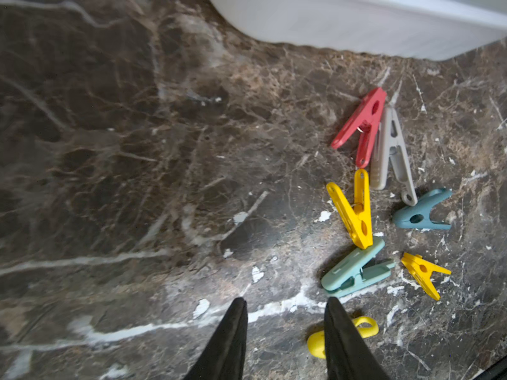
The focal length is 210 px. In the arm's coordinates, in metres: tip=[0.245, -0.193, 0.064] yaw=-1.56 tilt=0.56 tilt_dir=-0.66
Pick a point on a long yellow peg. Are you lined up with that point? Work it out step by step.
Long yellow peg: at (355, 211)
Spot straight below the gripper: (256, 265)
Offset right in the image ≈ 0.075 m
Offset up in the image ≈ 0.032 m
Image right, in the arm's axes = (cos(yaw), sin(yaw)) = (cos(-1.56), sin(-1.56)) = (0.011, -1.000)
Image up, in the arm's axes = (-sin(yaw), cos(yaw)) = (1.000, 0.011)
Move = offset right × image right + offset up × image up = 0.075 × (0.011, -1.000) + 0.032 × (1.000, 0.011) = (0.033, -0.075) m
New position = tip + move = (0.245, -0.193) + (0.033, -0.075) = (0.278, -0.268) m
Length of the move = √(0.033² + (-0.075)²) = 0.082 m
Lined up (within 0.02 m)? 0.082 ≥ 0.02, so no
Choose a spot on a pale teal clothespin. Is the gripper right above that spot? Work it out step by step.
Pale teal clothespin: at (355, 269)
Spot straight below the gripper: (256, 265)
Offset right in the image ≈ 0.071 m
Offset up in the image ≈ -0.007 m
Image right, in the arm's axes = (cos(yaw), sin(yaw)) = (cos(-1.56), sin(-1.56)) = (0.011, -1.000)
Image up, in the arm's axes = (-sin(yaw), cos(yaw)) = (1.000, 0.011)
Move = offset right × image right + offset up × image up = 0.071 × (0.011, -1.000) + (-0.007) × (1.000, 0.011) = (-0.006, -0.071) m
New position = tip + move = (0.245, -0.193) + (-0.006, -0.071) = (0.239, -0.264) m
Length of the move = √((-0.006)² + (-0.071)²) = 0.071 m
Lined up (within 0.02 m)? 0.071 ≥ 0.02, so no
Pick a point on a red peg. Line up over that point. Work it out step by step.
Red peg: at (362, 127)
Spot straight below the gripper: (256, 265)
Offset right in the image ≈ 0.082 m
Offset up in the image ≈ 0.093 m
Image right, in the arm's axes = (cos(yaw), sin(yaw)) = (cos(-1.56), sin(-1.56)) = (0.011, -1.000)
Image up, in the arm's axes = (-sin(yaw), cos(yaw)) = (1.000, 0.011)
Move = offset right × image right + offset up × image up = 0.082 × (0.011, -1.000) + 0.093 × (1.000, 0.011) = (0.094, -0.081) m
New position = tip + move = (0.245, -0.193) + (0.094, -0.081) = (0.339, -0.274) m
Length of the move = √(0.094² + (-0.081)²) = 0.124 m
Lined up already (within 0.02 m)? 0.124 ≥ 0.02, so no
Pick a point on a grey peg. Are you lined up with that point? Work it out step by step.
Grey peg: at (393, 148)
Spot straight below the gripper: (256, 265)
Offset right in the image ≈ 0.111 m
Offset up in the image ≈ 0.079 m
Image right, in the arm's axes = (cos(yaw), sin(yaw)) = (cos(-1.56), sin(-1.56)) = (0.011, -1.000)
Image up, in the arm's axes = (-sin(yaw), cos(yaw)) = (1.000, 0.011)
Move = offset right × image right + offset up × image up = 0.111 × (0.011, -1.000) + 0.079 × (1.000, 0.011) = (0.080, -0.110) m
New position = tip + move = (0.245, -0.193) + (0.080, -0.110) = (0.325, -0.303) m
Length of the move = √(0.080² + (-0.110)²) = 0.136 m
Lined up (within 0.02 m)? 0.136 ≥ 0.02, so no
